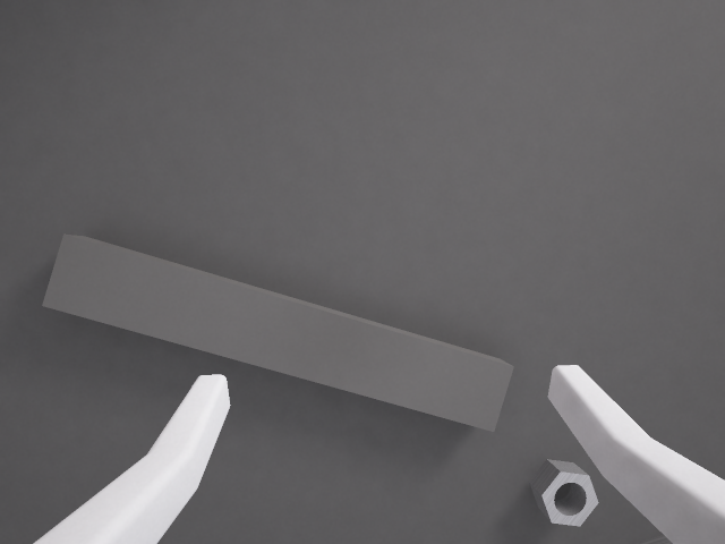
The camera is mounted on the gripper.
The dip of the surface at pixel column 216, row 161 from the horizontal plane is 0 deg.
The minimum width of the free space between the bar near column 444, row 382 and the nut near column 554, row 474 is 4.1 centimeters.
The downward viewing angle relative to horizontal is 85 deg.
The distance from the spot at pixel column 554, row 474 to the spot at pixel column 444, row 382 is 7.5 centimeters.
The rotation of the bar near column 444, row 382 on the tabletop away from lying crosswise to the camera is 17 deg.
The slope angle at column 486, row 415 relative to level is 0 deg.
